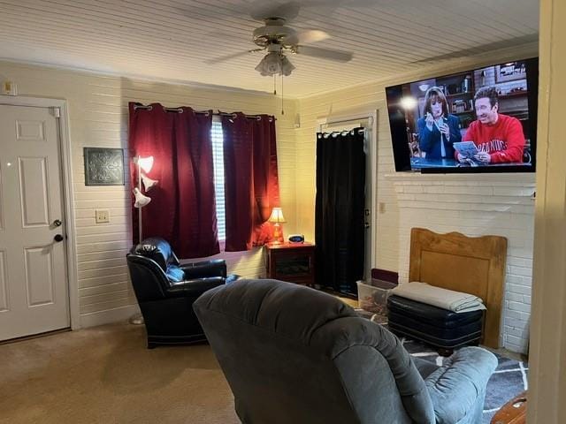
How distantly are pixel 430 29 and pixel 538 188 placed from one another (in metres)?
2.90

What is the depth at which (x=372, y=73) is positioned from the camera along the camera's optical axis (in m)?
4.27

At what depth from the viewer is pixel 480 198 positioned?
360 cm

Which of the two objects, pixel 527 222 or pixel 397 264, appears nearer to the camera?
pixel 527 222

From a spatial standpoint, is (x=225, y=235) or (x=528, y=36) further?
(x=225, y=235)

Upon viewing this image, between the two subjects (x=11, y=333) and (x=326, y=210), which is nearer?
(x=11, y=333)

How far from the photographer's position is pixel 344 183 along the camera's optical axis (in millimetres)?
4848

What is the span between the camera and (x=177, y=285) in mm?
3615

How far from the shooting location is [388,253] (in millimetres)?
4598

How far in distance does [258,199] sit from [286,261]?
0.79 metres

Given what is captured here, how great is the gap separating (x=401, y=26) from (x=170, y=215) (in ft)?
9.21

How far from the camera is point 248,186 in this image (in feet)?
16.5

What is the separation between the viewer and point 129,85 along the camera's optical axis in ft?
14.1

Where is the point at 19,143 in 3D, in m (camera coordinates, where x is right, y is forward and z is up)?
(-2.23, 3.77, 0.58)

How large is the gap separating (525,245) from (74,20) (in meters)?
3.49

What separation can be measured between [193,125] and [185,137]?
0.50ft

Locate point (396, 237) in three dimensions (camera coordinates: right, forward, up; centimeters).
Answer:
(115, 450, -26)

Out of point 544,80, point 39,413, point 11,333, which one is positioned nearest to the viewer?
point 544,80

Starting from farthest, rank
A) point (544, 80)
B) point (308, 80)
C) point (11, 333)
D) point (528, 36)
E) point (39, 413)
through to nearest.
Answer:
1. point (308, 80)
2. point (11, 333)
3. point (528, 36)
4. point (39, 413)
5. point (544, 80)

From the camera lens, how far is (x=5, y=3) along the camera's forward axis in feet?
8.02

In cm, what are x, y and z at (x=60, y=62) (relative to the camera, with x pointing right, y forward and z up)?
(-189, 377, 127)

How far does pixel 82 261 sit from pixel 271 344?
10.5ft

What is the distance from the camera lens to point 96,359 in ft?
11.3
